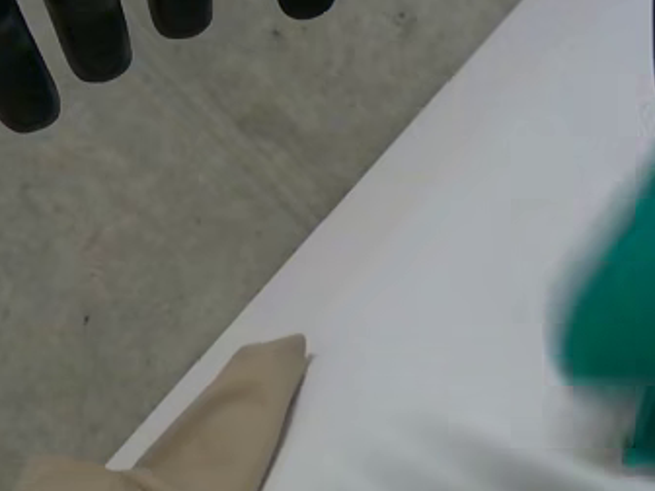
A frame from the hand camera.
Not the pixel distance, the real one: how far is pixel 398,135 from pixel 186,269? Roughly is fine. 10 in
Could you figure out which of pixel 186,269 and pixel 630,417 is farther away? pixel 186,269
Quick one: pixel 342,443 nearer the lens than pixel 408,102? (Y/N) Y
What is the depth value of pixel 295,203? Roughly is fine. 29 in
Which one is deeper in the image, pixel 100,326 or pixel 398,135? pixel 398,135
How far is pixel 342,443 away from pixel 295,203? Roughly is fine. 15 in
